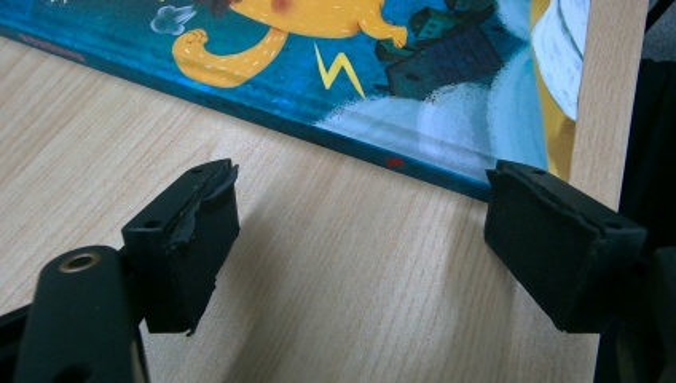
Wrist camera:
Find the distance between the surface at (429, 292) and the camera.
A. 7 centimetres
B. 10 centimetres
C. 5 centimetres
B.
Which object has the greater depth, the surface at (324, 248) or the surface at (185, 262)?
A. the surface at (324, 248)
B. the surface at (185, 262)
A.
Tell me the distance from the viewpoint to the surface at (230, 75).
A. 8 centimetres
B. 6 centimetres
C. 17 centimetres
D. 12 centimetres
D.
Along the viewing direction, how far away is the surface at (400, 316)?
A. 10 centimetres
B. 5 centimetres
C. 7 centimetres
A.
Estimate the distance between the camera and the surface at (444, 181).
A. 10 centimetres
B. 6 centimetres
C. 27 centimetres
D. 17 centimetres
A.
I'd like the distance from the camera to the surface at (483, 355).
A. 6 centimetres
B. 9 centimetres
B.
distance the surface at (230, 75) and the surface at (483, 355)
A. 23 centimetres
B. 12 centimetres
B.
